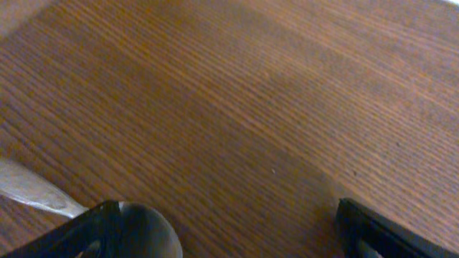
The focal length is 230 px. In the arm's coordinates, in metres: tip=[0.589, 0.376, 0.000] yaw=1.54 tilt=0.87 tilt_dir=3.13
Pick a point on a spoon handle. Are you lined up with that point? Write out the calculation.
Spoon handle: pixel (24, 186)
Going straight down, the gripper lands at: (228, 213)
Error right in the picture ~ -0.095 m
Error up in the picture ~ 0.010 m
Picture right, in the arm's axes = (cos(yaw), sin(yaw)) = (cos(1.54), sin(1.54)) = (0.031, 1.000)
Picture up, in the arm's axes = (-sin(yaw), cos(yaw)) = (-1.000, 0.031)
Move = error right * picture right + error up * picture up = -0.095 * (0.031, 1.000) + 0.010 * (-1.000, 0.031) = (-0.013, -0.095) m
Goal = tip + move = (0.589, 0.376) + (-0.013, -0.095) = (0.576, 0.281) m
Length of the move = sqrt((-0.013)**2 + (-0.095)**2) = 0.096 m
Lined up (within 0.02 m)? 0.096 >= 0.02, so no
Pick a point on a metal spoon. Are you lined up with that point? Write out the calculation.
Metal spoon: pixel (150, 239)
Going straight down, the gripper lands at: (228, 213)
Error right in the picture ~ -0.033 m
Error up in the picture ~ -0.011 m
Picture right, in the arm's axes = (cos(yaw), sin(yaw)) = (cos(1.54), sin(1.54)) = (0.031, 1.000)
Picture up, in the arm's axes = (-sin(yaw), cos(yaw)) = (-1.000, 0.031)
Move = error right * picture right + error up * picture up = -0.033 * (0.031, 1.000) + (-0.011) * (-1.000, 0.031) = (0.010, -0.033) m
Goal = tip + move = (0.589, 0.376) + (0.010, -0.033) = (0.599, 0.343) m
Length of the move = sqrt(0.010**2 + (-0.033)**2) = 0.034 m
Lined up (within 0.02 m)? 0.034 >= 0.02, so no
